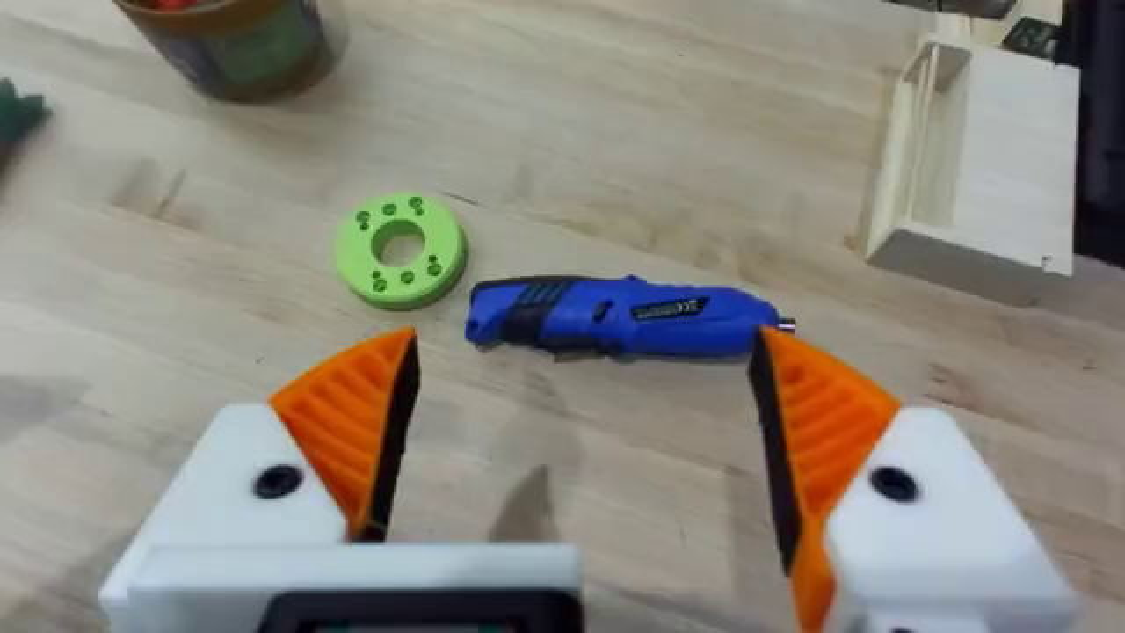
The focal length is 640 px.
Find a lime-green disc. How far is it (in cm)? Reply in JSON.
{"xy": [405, 287], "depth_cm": 44.1}
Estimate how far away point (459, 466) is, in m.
0.414
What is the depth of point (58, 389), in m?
0.432
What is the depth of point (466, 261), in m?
0.472
